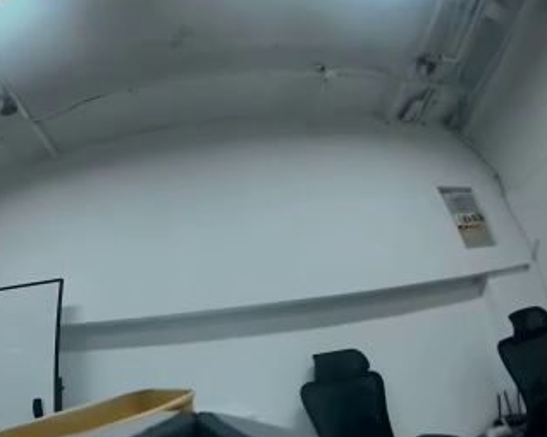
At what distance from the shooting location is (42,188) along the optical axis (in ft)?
5.334

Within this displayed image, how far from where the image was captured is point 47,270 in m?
1.269

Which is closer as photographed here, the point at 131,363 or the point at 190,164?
the point at 131,363

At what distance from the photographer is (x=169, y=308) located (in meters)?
1.297

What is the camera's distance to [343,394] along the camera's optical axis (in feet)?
4.024

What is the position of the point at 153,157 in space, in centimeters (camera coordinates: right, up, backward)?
(-89.0, 50.8, -189.7)

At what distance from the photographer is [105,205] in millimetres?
1608

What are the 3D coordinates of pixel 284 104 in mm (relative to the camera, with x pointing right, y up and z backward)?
(120, 970, -2274)

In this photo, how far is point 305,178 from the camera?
1964 mm

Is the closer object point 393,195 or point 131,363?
point 131,363

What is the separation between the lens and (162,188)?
68.70 inches

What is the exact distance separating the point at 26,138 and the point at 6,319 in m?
1.564

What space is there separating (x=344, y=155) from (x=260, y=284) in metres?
1.286

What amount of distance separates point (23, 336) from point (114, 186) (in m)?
1.215

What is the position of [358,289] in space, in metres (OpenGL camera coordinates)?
(0.524, -0.407, -1.558)

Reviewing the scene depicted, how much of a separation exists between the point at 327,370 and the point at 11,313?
189.0cm

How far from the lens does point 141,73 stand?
1.726 metres

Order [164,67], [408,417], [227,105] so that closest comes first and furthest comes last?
[408,417] → [164,67] → [227,105]

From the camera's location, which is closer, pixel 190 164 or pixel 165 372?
pixel 165 372

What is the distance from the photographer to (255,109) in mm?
2235

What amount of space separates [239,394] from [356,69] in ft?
7.880

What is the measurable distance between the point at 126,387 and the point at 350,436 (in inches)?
50.95

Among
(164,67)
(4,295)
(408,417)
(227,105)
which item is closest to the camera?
(4,295)
